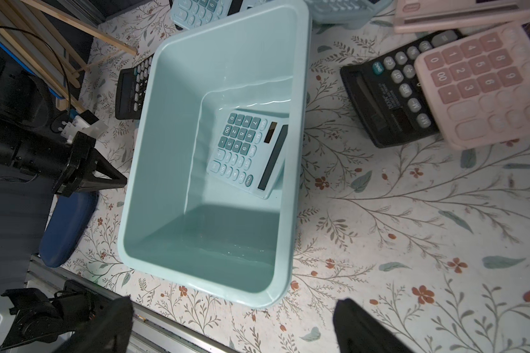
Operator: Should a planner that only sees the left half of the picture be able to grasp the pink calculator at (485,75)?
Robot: no
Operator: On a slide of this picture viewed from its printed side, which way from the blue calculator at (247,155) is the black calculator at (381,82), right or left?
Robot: right
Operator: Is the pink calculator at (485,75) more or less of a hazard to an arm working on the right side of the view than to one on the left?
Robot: more
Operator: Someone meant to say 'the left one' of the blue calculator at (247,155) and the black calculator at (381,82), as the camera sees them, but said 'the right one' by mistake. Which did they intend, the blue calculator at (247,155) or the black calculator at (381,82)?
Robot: the blue calculator
